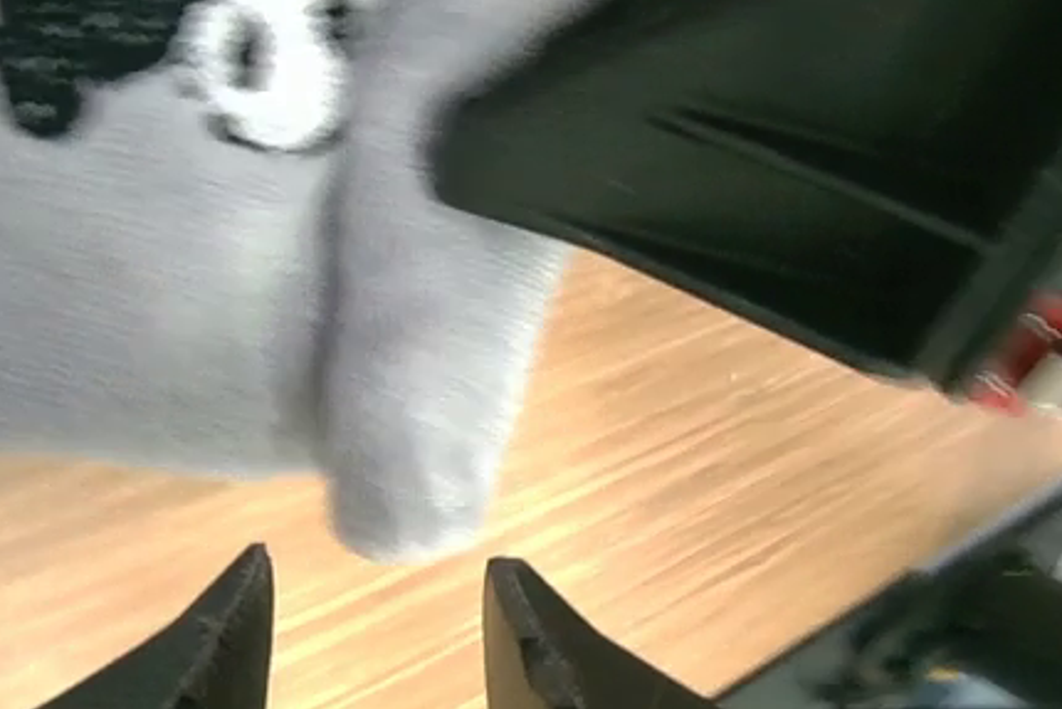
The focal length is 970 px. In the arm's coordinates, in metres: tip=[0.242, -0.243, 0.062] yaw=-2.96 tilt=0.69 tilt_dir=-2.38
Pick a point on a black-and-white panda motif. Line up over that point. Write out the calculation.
Black-and-white panda motif: at (248, 1)
Where the gripper would land: (278, 475)
Gap right in the picture ≈ 0.000 m
Gap up in the picture ≈ 0.078 m
Picture right, in the arm's axes = (cos(yaw), sin(yaw)) = (cos(-2.96), sin(-2.96)) = (-0.984, -0.181)
Picture up, in the arm's axes = (-sin(yaw), cos(yaw)) = (0.181, -0.984)
Move = gap right · picture right + gap up · picture up = 0.000 · (-0.984, -0.181) + 0.078 · (0.181, -0.984) = (0.014, -0.077) m
New position = tip + move = (0.242, -0.243) + (0.014, -0.077) = (0.256, -0.320) m
Distance to move = √(0.014² + (-0.077)²) = 0.078 m
Lined up already (within 0.02 m)? 0.078 ≥ 0.02, so no
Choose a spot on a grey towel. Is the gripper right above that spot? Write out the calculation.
Grey towel: at (23, 151)
Where the gripper would land: (278, 475)
Gap right in the picture ≈ -0.034 m
Gap up in the picture ≈ 0.062 m
Picture right, in the arm's axes = (cos(yaw), sin(yaw)) = (cos(-2.96), sin(-2.96)) = (-0.984, -0.181)
Picture up, in the arm's axes = (-sin(yaw), cos(yaw)) = (0.181, -0.984)
Move = gap right · picture right + gap up · picture up = -0.034 · (-0.984, -0.181) + 0.062 · (0.181, -0.984) = (0.045, -0.055) m
New position = tip + move = (0.242, -0.243) + (0.045, -0.055) = (0.287, -0.298) m
Distance to move = √(0.045² + (-0.055)²) = 0.071 m
Lined up (within 0.02 m)? 0.071 ≥ 0.02, so no
